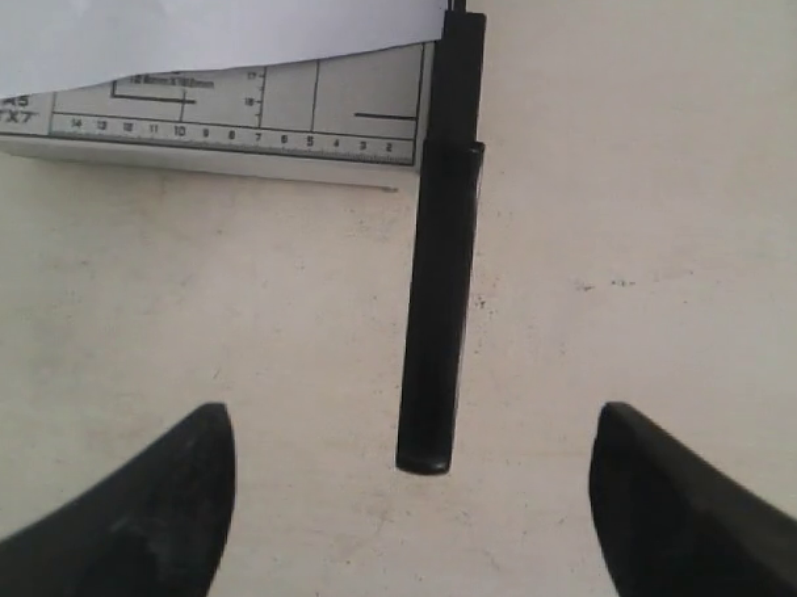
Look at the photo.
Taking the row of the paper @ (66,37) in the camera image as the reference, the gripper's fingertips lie below it.
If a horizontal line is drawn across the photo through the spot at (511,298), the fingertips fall below it.
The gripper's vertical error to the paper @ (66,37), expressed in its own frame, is 7.0 cm up.
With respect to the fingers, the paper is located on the left.
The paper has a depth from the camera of 25.5 cm.
